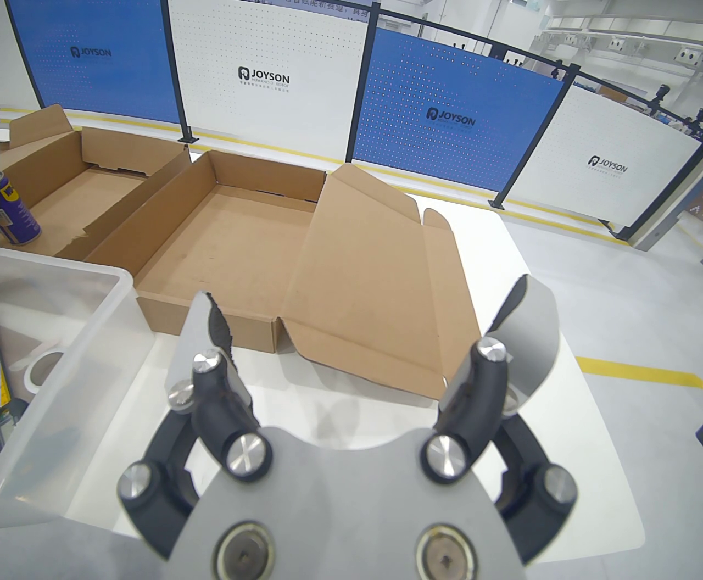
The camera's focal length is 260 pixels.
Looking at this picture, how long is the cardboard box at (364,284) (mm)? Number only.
480

